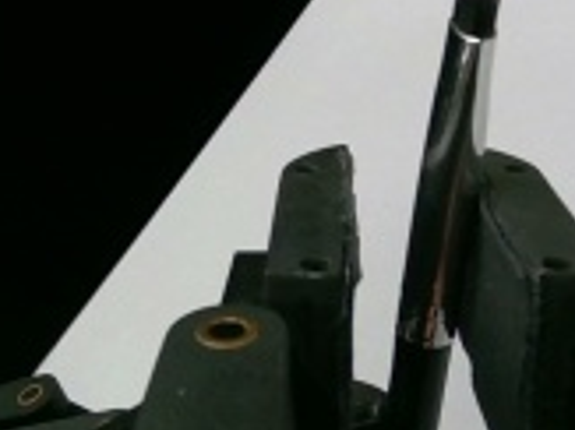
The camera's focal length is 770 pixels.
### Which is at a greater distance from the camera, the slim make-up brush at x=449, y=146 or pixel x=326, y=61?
pixel x=326, y=61

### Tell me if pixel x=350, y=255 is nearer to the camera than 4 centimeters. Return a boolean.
False

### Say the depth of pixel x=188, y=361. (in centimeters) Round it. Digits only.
7

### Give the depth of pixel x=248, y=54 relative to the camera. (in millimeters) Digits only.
1442

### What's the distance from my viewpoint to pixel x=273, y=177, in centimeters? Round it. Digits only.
45

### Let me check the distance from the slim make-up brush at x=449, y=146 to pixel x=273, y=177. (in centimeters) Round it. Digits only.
38

